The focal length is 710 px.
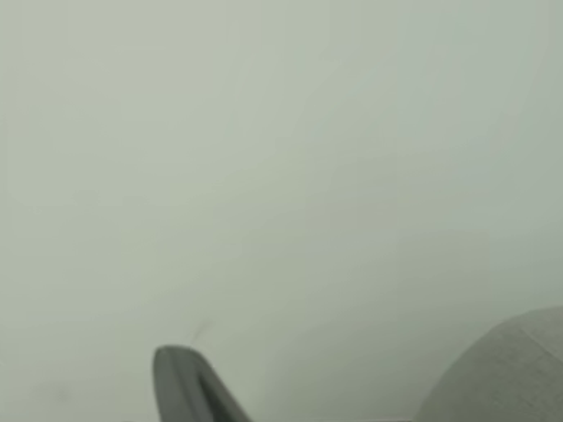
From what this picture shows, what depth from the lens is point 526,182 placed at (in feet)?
3.33

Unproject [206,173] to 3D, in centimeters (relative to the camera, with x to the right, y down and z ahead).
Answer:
(-8.4, -4.3, 84.7)

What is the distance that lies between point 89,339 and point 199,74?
0.34 m

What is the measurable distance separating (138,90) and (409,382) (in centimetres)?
57.3

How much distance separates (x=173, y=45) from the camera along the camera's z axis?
0.79 meters

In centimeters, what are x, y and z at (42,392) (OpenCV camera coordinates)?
(-29.5, 23.3, 86.1)

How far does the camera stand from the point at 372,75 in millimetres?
883

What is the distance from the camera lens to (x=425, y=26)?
34.87 inches

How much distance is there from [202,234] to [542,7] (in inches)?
17.10

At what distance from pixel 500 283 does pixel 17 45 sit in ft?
2.29

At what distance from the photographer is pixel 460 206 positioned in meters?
0.99

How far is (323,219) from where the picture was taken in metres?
0.93

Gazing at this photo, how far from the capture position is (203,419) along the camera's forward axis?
8.7 cm

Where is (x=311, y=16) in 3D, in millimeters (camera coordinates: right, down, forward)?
(26, -203, 832)

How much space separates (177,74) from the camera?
2.610ft

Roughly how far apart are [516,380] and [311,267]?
0.31m

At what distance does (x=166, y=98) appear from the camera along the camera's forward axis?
31.51 inches
